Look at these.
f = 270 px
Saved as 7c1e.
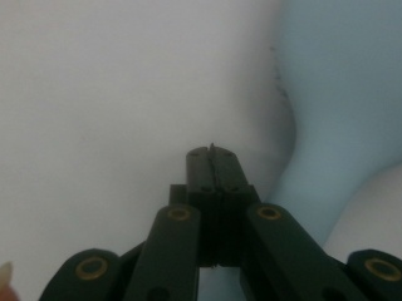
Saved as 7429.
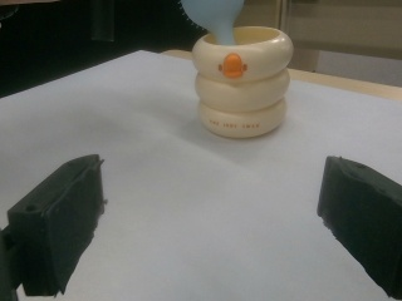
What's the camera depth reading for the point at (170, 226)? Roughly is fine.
0.21 m.
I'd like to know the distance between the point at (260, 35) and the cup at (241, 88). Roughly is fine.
0.09 m.
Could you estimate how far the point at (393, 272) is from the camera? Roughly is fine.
0.07 m.
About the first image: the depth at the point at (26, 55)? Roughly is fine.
0.12 m.
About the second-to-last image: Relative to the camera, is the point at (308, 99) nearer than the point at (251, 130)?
Yes.
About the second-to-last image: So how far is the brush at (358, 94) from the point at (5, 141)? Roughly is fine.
0.14 m.
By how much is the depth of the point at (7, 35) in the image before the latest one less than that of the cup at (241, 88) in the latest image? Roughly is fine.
0.15 m.
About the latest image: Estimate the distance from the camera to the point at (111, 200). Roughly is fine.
0.24 m.
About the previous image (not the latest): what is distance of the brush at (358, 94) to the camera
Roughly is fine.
0.08 m.
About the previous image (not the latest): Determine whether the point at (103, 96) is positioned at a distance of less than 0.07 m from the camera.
No.
